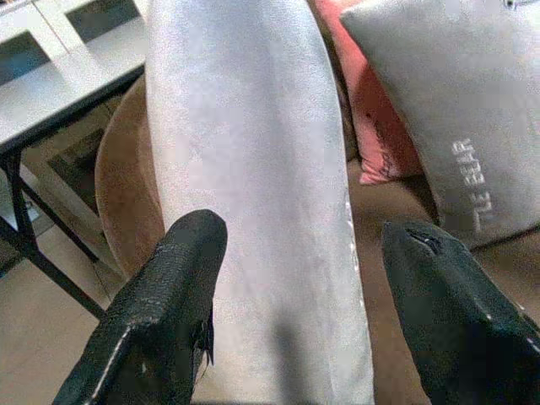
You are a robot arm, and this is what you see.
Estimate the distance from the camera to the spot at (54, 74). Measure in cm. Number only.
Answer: 90.4
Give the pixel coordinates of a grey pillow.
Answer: (254, 194)
